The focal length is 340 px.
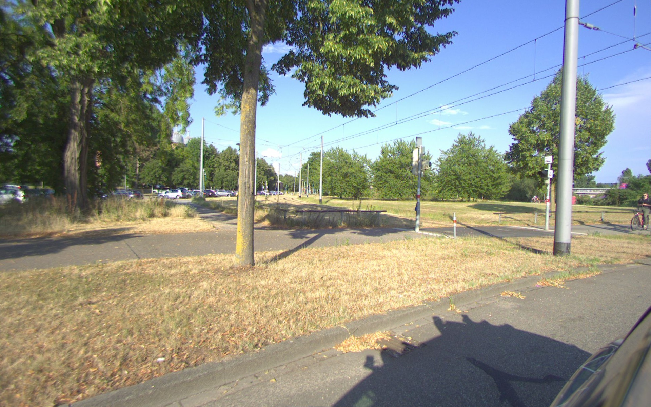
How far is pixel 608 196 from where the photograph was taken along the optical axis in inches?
3112

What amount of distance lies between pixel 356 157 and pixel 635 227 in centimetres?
4142

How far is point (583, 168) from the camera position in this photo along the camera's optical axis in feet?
69.8

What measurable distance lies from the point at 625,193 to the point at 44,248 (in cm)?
9200

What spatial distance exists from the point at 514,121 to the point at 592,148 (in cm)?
461

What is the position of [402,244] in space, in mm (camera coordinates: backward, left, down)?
(-9482, -2302, 1202)

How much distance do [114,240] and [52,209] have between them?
4.16m

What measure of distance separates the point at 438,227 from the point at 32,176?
67.6 ft

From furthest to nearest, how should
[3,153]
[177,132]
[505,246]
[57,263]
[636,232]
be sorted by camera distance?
[3,153] → [636,232] → [177,132] → [505,246] → [57,263]

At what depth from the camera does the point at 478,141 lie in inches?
1920

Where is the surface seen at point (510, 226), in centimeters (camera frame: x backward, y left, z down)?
(-1765, -992, 134)

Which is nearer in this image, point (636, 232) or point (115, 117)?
point (636, 232)

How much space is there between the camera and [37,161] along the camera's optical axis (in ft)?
55.2

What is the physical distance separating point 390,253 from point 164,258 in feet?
16.2

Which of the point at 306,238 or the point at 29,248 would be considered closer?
the point at 29,248

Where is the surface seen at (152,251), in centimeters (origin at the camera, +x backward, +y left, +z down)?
(-749, 377, 110)

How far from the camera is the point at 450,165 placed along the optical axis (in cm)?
4701

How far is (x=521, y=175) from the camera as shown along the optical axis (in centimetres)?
2341

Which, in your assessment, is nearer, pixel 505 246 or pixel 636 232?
pixel 505 246

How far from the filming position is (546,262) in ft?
23.0

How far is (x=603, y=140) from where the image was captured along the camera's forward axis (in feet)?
70.3

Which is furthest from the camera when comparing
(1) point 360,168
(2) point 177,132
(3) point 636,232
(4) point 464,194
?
(1) point 360,168

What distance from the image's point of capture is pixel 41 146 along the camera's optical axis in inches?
672
